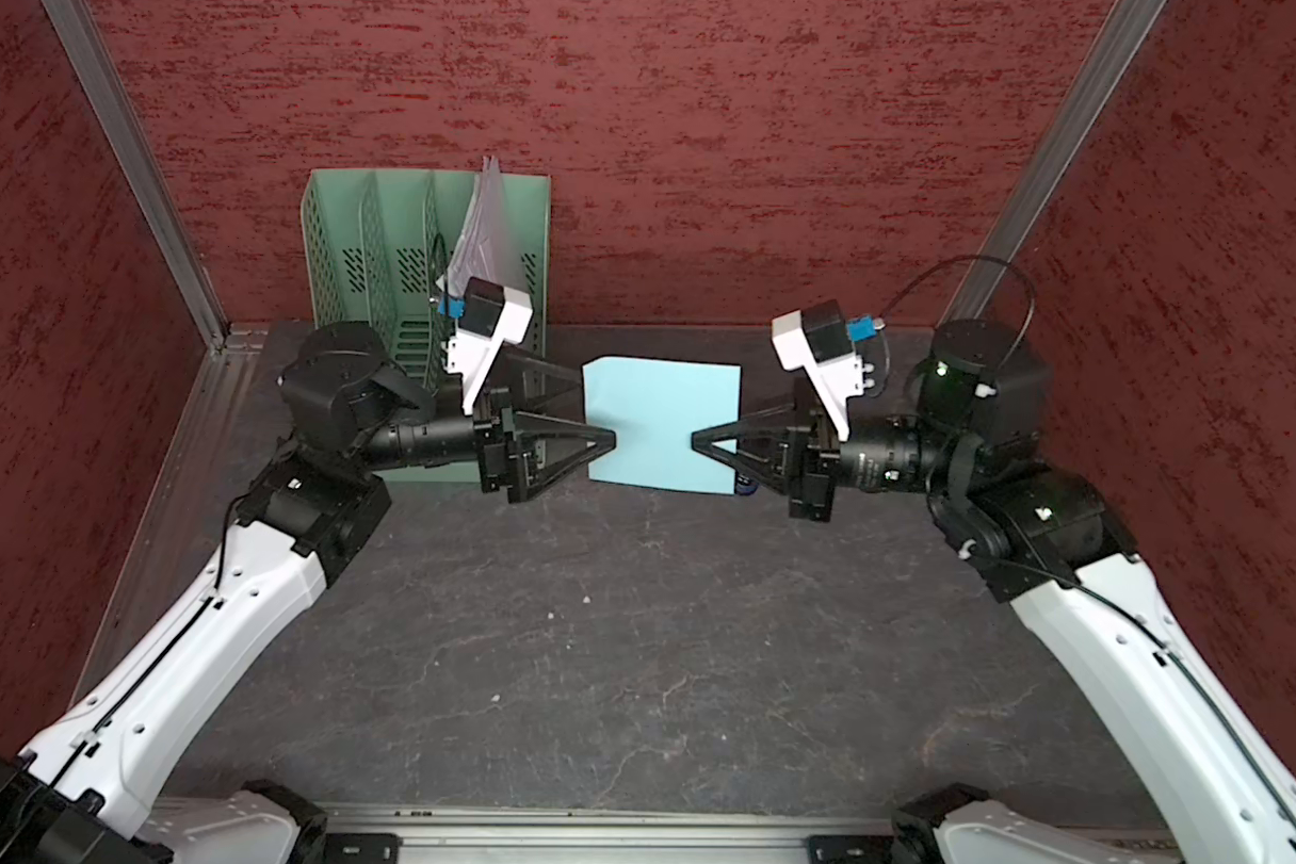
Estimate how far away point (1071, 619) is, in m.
0.45
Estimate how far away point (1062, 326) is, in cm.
101.8
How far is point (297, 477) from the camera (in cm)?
54.1
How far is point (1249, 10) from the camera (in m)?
0.75
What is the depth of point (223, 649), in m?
0.46
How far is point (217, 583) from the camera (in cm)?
48.0
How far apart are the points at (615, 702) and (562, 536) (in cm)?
21.8
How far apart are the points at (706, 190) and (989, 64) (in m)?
0.36
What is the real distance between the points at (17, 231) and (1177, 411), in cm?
125.1
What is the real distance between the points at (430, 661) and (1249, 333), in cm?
90.5
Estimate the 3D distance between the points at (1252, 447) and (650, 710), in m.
0.65
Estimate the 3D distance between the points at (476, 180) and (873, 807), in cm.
84.4
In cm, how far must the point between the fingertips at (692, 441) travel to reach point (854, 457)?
11.7
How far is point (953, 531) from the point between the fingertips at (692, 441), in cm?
18.6
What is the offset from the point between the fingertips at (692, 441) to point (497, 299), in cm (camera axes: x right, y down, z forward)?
-14.6, -10.1, -6.5
